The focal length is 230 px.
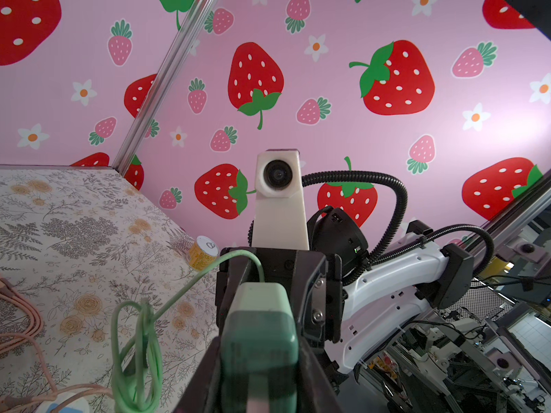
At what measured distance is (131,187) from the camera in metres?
0.71

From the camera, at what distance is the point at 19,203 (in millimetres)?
408

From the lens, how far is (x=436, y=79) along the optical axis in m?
0.64

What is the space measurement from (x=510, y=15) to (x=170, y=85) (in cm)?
89.2

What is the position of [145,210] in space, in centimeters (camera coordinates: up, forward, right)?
(-1.2, 67.3, -39.6)

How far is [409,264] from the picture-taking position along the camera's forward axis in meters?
0.35

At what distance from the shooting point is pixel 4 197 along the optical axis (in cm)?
39.7

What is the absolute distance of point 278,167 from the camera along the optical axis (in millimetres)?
185

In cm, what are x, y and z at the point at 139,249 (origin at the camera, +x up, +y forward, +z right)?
(-9.8, 52.9, -32.9)

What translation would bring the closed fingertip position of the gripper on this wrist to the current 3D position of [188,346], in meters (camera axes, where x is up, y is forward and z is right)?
(-0.198, 0.331, -0.161)

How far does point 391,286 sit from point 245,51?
0.68 metres

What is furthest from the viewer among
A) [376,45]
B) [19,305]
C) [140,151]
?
[140,151]

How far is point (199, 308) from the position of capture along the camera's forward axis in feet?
1.69

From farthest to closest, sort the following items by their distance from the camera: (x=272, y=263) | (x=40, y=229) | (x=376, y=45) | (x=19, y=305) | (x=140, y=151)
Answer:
(x=140, y=151) > (x=376, y=45) > (x=40, y=229) > (x=19, y=305) > (x=272, y=263)

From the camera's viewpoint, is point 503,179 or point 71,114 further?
point 503,179

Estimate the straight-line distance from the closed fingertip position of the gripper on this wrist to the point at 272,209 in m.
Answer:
0.11

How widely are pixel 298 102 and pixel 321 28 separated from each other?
180 millimetres

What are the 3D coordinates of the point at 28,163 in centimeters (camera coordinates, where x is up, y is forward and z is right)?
(9.7, 51.5, -59.3)

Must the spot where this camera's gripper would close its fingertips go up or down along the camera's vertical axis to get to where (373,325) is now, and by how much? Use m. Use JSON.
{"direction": "down", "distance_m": 0.150}

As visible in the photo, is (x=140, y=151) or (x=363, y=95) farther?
(x=140, y=151)

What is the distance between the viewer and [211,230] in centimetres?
78.7

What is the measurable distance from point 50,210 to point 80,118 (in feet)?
0.84

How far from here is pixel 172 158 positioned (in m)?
0.77

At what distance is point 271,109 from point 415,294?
0.57 metres

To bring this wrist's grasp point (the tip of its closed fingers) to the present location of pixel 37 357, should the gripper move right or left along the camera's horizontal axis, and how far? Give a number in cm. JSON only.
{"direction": "left", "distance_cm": 29.7}

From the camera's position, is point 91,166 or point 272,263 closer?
point 272,263

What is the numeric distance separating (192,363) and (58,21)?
65.2 cm
